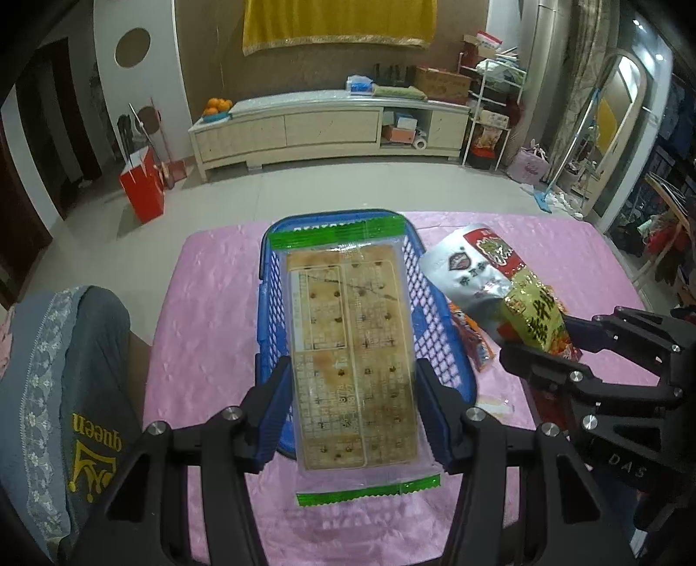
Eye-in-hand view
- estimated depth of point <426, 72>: 112cm
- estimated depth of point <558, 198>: 143cm
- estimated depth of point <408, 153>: 151cm
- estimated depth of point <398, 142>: 146cm
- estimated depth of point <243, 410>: 8cm
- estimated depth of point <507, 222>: 53cm
